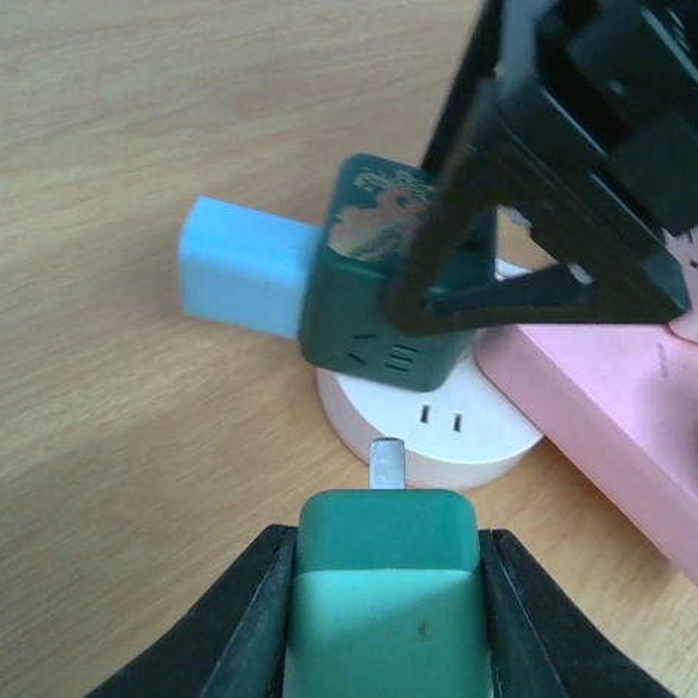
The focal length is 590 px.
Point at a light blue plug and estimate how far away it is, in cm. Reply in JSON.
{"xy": [246, 257], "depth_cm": 18.2}
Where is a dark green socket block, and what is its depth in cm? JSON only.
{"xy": [382, 194], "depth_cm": 18.7}
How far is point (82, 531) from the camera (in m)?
0.20
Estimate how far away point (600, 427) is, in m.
0.20
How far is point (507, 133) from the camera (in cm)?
10.6
